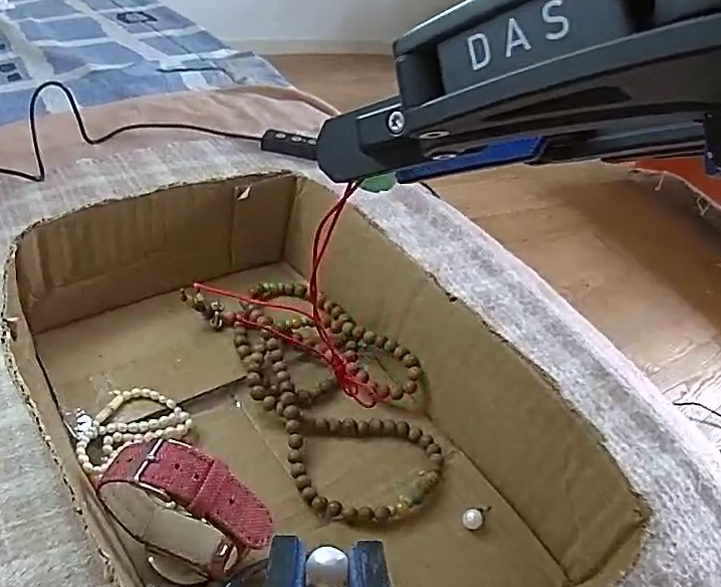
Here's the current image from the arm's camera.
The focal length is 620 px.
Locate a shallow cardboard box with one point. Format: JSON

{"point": [580, 460]}

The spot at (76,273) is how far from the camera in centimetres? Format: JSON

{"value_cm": 28.9}

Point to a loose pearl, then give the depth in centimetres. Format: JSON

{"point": [472, 518], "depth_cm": 24.4}

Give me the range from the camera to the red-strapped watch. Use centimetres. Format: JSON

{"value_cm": 17.8}

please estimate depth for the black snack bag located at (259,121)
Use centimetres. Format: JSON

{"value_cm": null}

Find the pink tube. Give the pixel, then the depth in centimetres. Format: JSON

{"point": null, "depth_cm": null}

